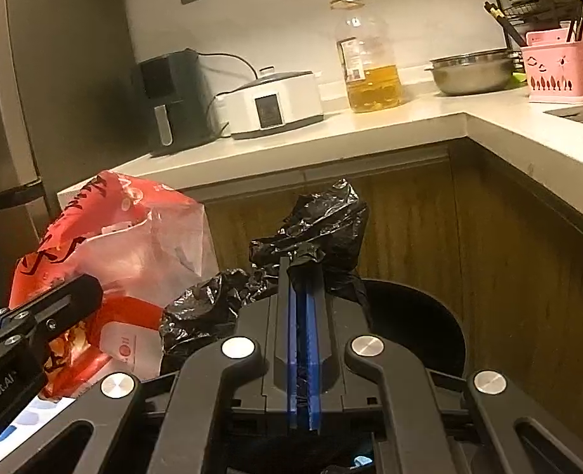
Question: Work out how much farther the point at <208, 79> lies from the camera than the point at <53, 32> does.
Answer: 414 mm

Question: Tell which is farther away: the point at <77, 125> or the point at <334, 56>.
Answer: The point at <334, 56>

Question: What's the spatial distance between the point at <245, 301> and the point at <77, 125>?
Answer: 1074 mm

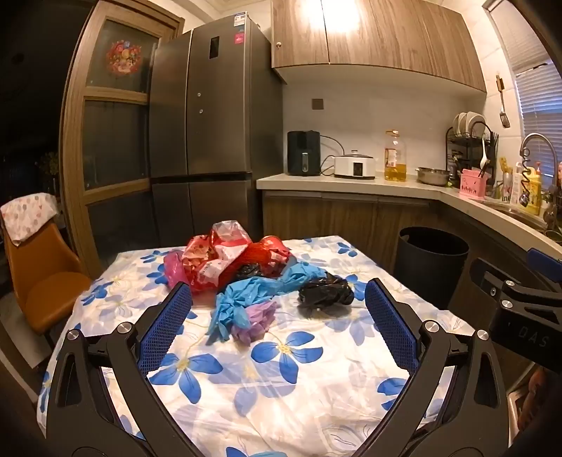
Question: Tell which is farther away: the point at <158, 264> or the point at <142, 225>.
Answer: The point at <142, 225>

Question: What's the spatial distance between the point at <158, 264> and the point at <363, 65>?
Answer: 1423 mm

